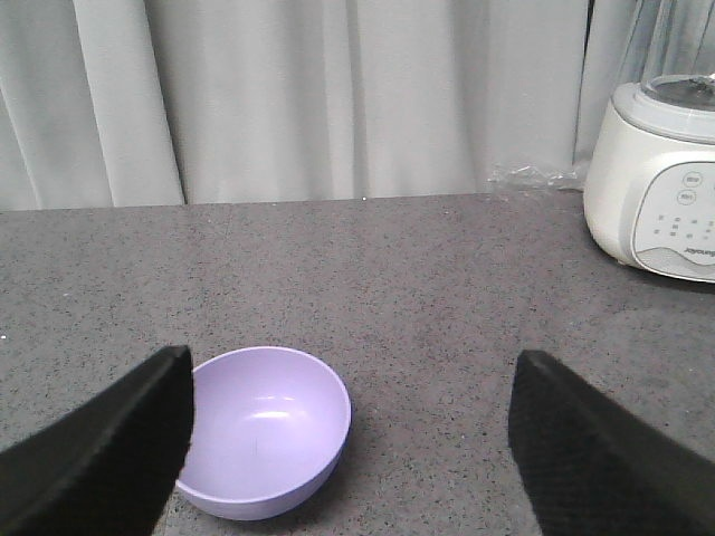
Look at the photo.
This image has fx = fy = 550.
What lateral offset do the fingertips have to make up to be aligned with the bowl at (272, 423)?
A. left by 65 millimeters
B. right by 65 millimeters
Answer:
A. left by 65 millimeters
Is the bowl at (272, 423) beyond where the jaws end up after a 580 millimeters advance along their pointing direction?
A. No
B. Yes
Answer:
A. No
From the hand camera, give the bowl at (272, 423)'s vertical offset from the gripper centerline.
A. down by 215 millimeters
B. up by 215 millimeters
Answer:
A. down by 215 millimeters
